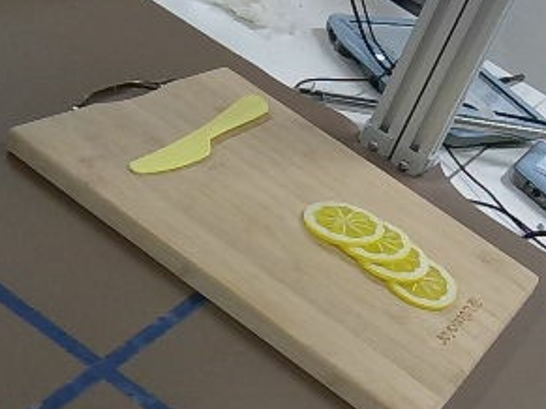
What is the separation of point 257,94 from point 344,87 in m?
0.391

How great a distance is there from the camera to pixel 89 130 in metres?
0.627

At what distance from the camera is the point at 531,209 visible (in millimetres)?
1027

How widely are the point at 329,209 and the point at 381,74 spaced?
0.545 m

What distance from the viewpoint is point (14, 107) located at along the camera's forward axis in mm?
652

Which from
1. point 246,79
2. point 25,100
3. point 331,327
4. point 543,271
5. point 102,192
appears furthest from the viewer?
point 246,79

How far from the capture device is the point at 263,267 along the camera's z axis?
565 mm

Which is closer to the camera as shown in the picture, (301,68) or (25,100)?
(25,100)

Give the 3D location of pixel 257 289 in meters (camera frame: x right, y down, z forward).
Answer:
(-0.009, 0.053, 0.546)

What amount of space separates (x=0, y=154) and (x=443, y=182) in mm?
365

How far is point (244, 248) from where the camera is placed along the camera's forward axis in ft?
1.888

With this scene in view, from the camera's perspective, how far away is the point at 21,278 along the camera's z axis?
515 millimetres

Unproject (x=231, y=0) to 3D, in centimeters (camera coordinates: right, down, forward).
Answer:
(-5.2, -26.9, 118.9)

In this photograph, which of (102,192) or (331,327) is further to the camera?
(102,192)

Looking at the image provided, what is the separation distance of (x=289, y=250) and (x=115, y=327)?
136 mm

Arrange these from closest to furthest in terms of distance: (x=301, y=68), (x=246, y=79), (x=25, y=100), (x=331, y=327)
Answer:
(x=331, y=327) < (x=25, y=100) < (x=246, y=79) < (x=301, y=68)

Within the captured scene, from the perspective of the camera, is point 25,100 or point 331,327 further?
point 25,100

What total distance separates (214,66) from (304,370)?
372 mm

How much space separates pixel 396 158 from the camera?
757mm

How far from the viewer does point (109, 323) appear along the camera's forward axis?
19.96 inches

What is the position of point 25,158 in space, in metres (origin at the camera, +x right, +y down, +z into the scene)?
(-0.159, -0.029, 0.597)

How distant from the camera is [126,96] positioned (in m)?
0.715

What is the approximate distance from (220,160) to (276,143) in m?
0.064
